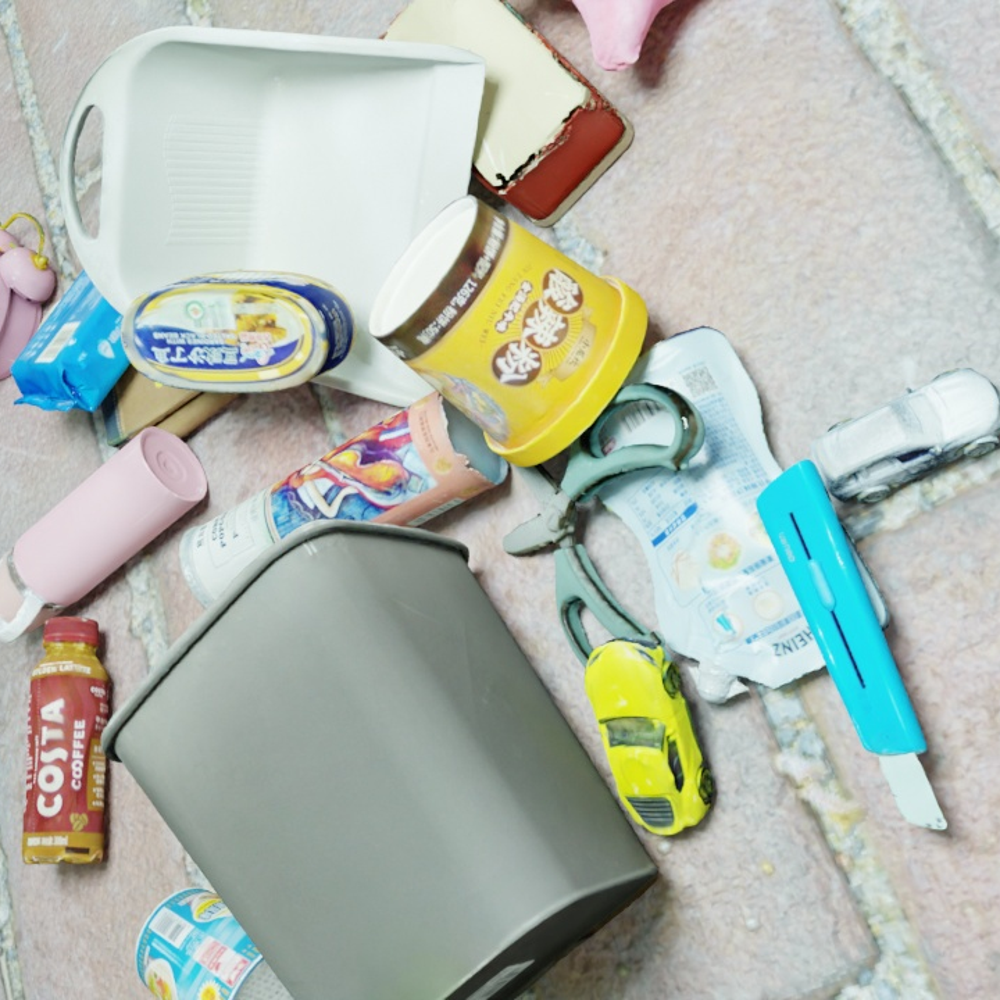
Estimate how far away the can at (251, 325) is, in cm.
82.2
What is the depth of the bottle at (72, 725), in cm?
92.5
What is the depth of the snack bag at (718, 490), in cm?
67.1
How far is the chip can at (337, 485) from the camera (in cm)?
80.6
